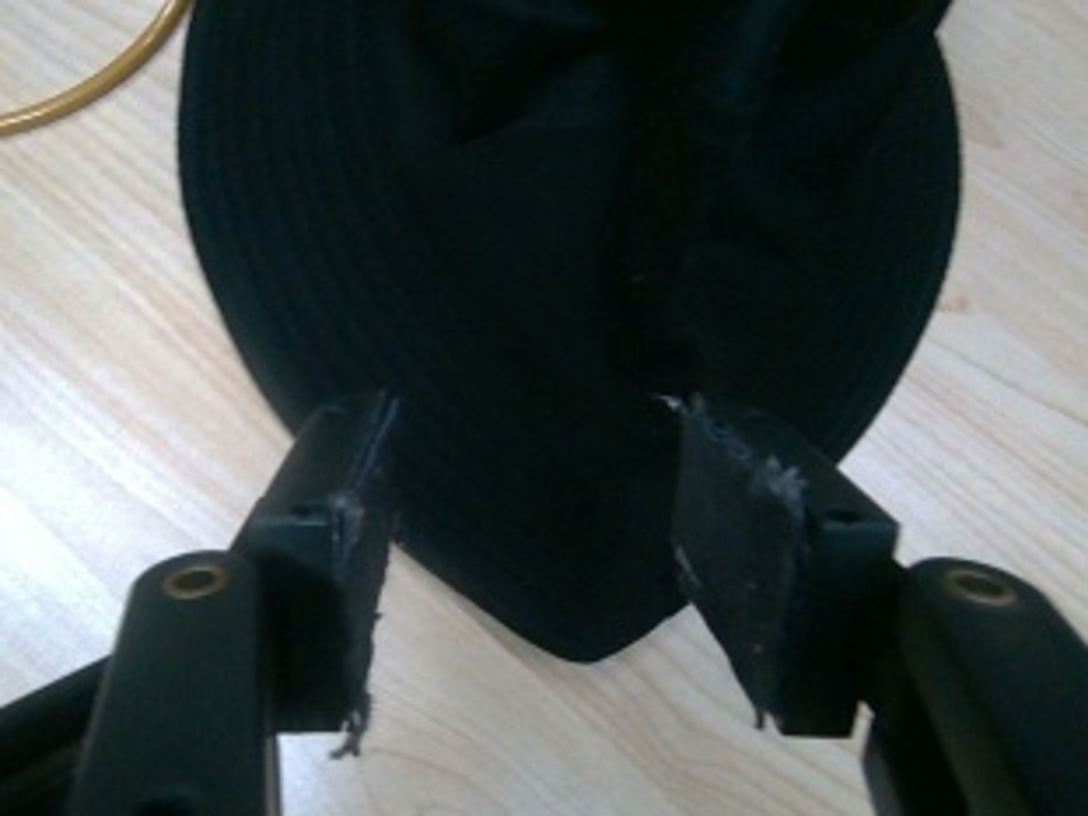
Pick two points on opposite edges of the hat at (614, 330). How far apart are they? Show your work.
True size ≈ 21.3 cm
Opposite edges: (229, 330), (921, 330)
Apparent size = 921 - 229 = 692 px
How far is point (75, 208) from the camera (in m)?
0.227
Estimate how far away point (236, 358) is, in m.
0.223
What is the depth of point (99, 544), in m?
0.209
